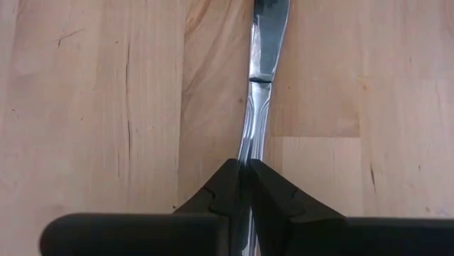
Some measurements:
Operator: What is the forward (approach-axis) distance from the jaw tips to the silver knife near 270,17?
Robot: 6 mm
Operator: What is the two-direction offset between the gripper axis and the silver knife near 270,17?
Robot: right 8 mm, then up 65 mm
